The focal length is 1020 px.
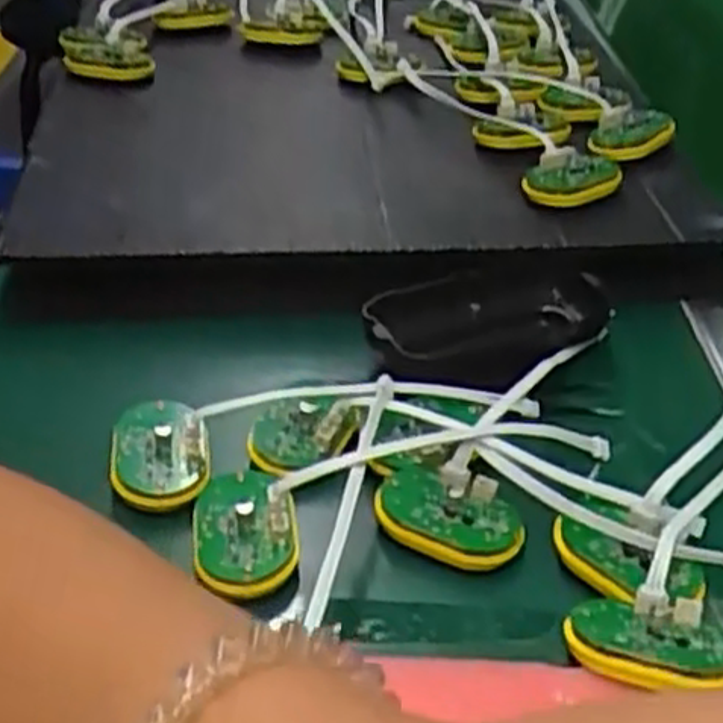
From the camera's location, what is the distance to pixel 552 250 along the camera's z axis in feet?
1.586

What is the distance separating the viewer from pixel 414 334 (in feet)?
1.469

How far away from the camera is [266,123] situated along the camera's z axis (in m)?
0.641

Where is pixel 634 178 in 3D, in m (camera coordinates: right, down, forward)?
(0.141, -0.094, 0.523)

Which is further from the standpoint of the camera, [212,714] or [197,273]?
[197,273]

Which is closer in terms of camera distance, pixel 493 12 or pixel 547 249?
pixel 547 249

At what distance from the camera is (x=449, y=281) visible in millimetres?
475

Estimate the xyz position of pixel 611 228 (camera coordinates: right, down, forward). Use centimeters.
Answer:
(12.1, -6.5, 49.2)

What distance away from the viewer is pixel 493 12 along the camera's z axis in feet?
2.356

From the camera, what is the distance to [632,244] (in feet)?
1.596

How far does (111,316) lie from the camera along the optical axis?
0.488m

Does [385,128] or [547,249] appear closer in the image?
[547,249]

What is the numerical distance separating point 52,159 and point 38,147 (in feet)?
0.037

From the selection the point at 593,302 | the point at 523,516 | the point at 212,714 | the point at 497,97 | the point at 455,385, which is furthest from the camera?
the point at 497,97

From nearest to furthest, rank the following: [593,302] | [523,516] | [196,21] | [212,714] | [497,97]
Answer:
[212,714], [523,516], [593,302], [497,97], [196,21]

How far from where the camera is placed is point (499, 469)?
0.377 metres

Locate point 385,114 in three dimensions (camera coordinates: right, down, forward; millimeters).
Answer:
(15, -153, 630)

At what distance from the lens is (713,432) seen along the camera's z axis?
0.382m

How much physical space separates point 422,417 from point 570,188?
7.02 inches

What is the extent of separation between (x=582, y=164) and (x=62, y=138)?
284mm

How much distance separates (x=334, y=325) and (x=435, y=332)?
55 mm

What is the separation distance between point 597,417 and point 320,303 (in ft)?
0.463

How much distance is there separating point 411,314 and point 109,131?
0.234 meters
